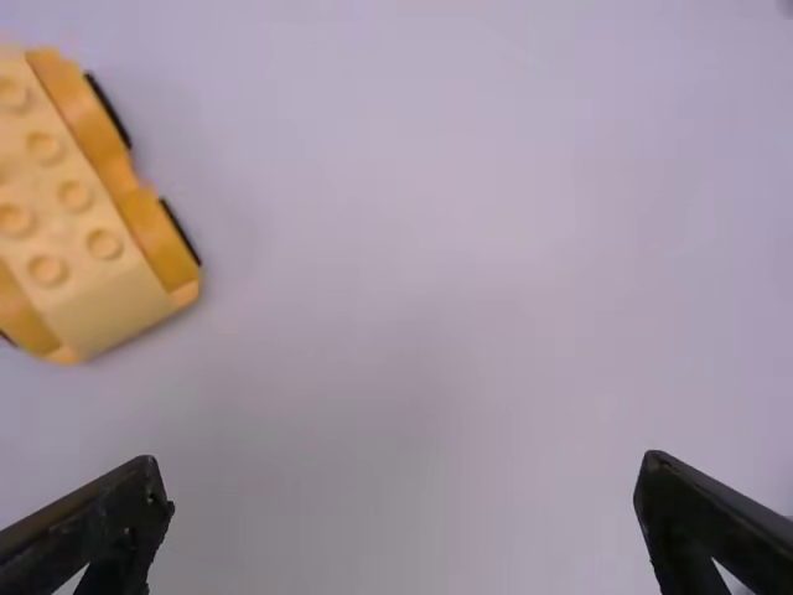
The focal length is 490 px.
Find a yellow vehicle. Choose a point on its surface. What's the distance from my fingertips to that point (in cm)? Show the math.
Where the fingertips would meet: at (401, 481), depth ≈ 9.5 cm
Yellow vehicle: at (100, 263), depth ≈ 13.9 cm
Ahead = object depth − fingertip depth = 13.9 − 9.5 = 4.4 cm
Right of the fingertips ≈ -8.6 cm
Down from the fingertips ≈ -4.6 cm
Total distance = √(ahead² + right² + down²) = √(4.4² + (-8.6)² + (-4.6)²) = 10.7 cm
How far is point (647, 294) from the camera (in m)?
0.255
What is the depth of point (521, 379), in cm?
22.5
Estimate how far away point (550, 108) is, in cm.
24.5
